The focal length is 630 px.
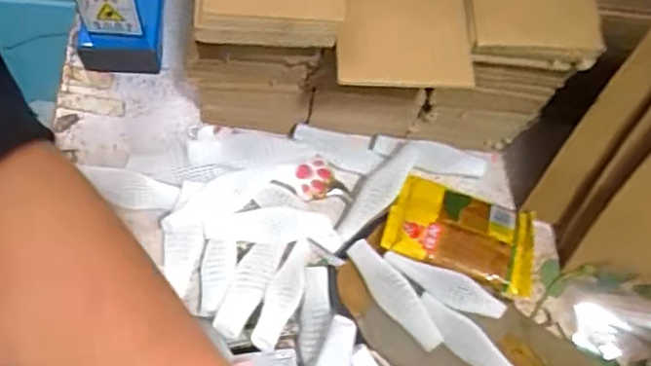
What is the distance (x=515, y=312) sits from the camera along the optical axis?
46.0cm

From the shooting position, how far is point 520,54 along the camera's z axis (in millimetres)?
390

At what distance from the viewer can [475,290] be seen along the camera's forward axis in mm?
433

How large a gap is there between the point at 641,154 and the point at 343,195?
0.21 m

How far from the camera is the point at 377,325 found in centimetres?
43.4

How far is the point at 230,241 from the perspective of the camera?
1.481ft

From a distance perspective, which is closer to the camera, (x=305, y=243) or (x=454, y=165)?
(x=305, y=243)

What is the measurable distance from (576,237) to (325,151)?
20.2cm

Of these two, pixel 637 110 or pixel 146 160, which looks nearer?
pixel 637 110

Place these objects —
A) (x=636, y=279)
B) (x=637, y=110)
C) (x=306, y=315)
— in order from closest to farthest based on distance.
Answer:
(x=637, y=110) → (x=306, y=315) → (x=636, y=279)

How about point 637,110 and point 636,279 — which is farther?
point 636,279

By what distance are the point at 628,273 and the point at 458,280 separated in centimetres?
14.3

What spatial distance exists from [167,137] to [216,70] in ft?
0.33

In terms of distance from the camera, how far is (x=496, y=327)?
445 millimetres

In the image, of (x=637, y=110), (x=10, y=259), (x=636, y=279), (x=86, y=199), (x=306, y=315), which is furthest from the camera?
(x=636, y=279)

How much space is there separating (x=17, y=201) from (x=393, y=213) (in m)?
0.31

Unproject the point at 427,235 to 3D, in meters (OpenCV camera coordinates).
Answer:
(0.075, 0.038, 0.461)

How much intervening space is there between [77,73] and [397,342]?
0.33 metres

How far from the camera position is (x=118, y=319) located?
195 millimetres

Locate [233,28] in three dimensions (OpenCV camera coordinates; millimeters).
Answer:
(-52, -87, 354)

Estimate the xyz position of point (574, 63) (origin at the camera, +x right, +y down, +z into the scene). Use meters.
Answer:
(0.157, -0.075, 0.394)

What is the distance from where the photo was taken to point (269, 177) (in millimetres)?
472

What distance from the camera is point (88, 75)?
0.52 meters
